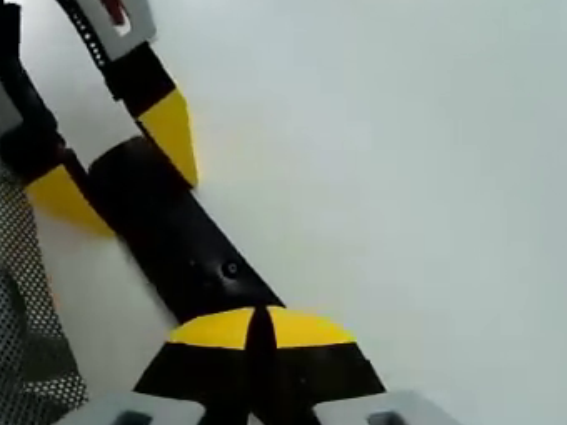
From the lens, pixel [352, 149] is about 16.8 cm away.
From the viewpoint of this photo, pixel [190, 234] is 14.0 cm away.
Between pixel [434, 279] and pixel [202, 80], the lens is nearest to pixel [434, 279].
